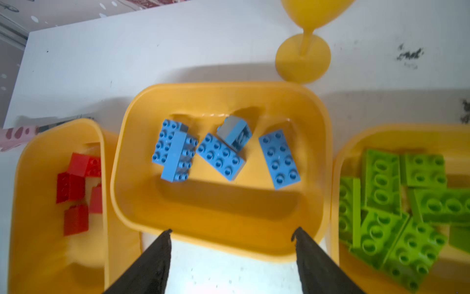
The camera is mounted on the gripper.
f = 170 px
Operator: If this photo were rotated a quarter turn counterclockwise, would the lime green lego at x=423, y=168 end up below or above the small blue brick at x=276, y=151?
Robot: Above.
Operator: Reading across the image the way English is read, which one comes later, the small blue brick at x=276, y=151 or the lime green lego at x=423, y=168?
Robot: The lime green lego.
